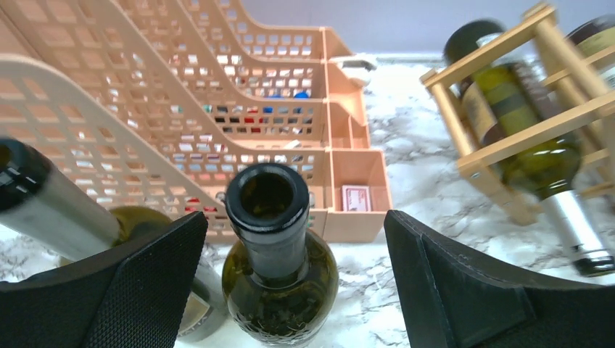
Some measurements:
For a person standing where the camera is and facing the same way, which hand, right or left, is farther from the dark bottle at (48, 209)?
(A) left
(B) right
=> B
If the photo were flipped horizontally, which side would the wine rack at (575, 81) be on, right or left?
(A) left
(B) right
=> A
Imagine showing someone this image flipped left-to-right; which object would they see farther right, the dark bottle at (48, 209) or the wine bottle at (281, 275)?
(A) the dark bottle
(B) the wine bottle
=> A
